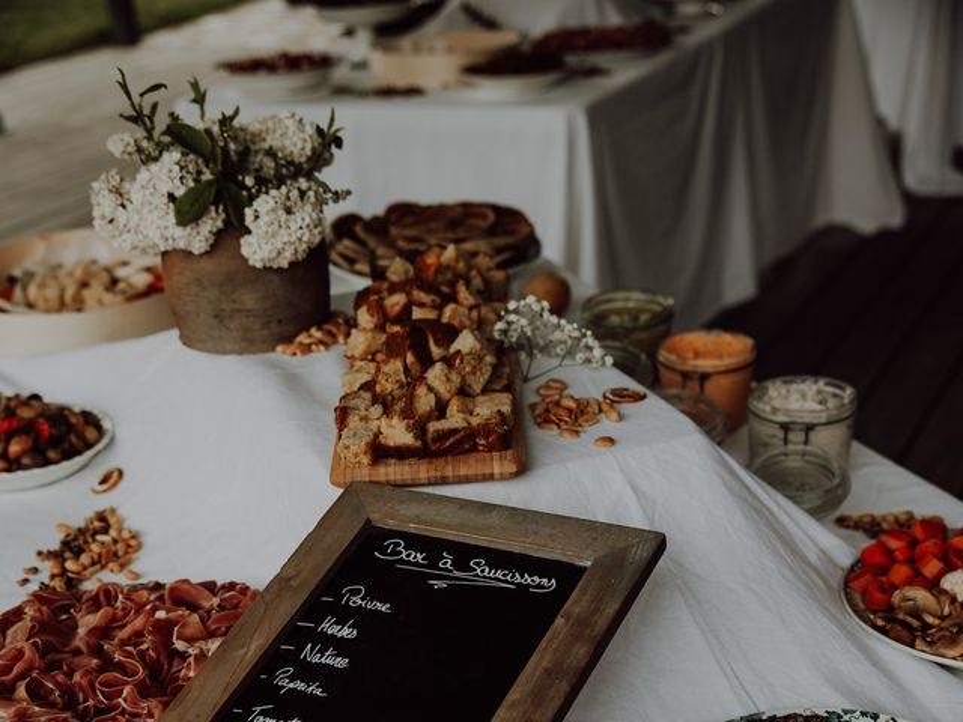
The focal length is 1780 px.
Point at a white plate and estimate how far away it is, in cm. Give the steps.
Pixel: (279, 83)
Edges: (224, 86), (330, 80)
Size in the image = √((330 - 224)² + (86 - 80)²) = 106 px
Physical size ≈ 19.5 cm
Distance = focal length × physical size / size in the image = 1780 × 19.5 / 106 = 327.5 cm
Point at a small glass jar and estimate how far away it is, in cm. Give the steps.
Pixel: (802, 415)
Edges: (750, 414), (855, 417)
Size in the image = √((855 - 750)² + (417 - 414)²) = 105 px
Physical size ≈ 12.0 cm
Distance = focal length × physical size / size in the image = 1780 × 12.0 / 105 = 203.4 cm
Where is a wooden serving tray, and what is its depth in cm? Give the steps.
Pixel: (444, 462)
Edges: (334, 485), (524, 442)
Size in the image = √((524 - 334)² + (485 - 442)²) = 195 px
Physical size ≈ 18.6 cm
Distance = focal length × physical size / size in the image = 1780 × 18.6 / 195 = 169.8 cm
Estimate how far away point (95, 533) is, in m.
1.857
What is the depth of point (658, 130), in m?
3.355
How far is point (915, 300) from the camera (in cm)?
399.2
